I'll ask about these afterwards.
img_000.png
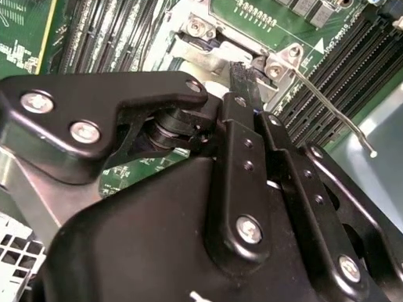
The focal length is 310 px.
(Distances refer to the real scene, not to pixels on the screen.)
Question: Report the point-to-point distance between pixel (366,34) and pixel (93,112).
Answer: 140 millimetres

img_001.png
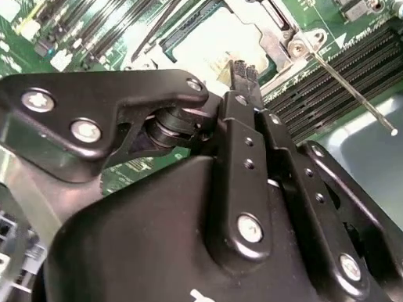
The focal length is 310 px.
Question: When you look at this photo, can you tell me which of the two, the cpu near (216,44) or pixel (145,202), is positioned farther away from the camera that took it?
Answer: the cpu near (216,44)

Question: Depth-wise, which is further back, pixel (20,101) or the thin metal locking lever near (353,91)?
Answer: the thin metal locking lever near (353,91)

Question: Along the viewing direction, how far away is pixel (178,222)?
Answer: 70 millimetres

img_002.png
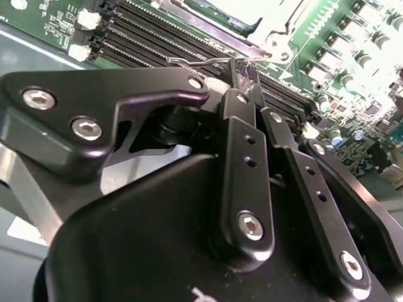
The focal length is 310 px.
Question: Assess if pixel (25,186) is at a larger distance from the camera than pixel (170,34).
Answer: no

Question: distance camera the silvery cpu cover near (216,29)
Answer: 173 millimetres

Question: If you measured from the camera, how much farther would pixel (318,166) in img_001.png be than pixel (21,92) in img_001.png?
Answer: 45 millimetres

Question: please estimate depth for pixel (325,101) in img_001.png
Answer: 190 millimetres

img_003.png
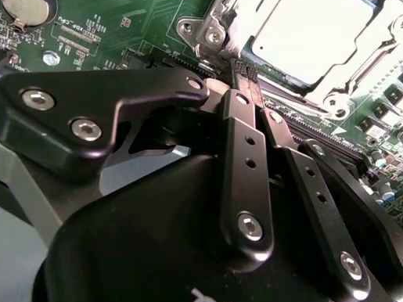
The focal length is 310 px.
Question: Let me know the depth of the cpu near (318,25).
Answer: 130 millimetres

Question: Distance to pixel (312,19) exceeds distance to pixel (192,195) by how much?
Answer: 47 millimetres

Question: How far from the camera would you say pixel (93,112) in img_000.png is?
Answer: 80 millimetres

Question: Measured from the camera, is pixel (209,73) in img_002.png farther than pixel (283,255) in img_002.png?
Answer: yes

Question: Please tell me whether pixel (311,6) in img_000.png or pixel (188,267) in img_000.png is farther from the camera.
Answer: pixel (311,6) in img_000.png

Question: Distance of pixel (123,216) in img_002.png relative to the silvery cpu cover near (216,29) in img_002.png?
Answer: 137 millimetres

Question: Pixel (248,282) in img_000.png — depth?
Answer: 66 millimetres

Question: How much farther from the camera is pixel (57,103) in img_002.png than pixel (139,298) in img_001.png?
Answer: 23 millimetres

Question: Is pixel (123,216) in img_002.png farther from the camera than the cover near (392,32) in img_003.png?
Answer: no

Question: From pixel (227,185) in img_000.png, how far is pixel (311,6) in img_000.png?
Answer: 109 millimetres

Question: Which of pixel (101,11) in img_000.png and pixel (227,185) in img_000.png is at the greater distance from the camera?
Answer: pixel (101,11) in img_000.png

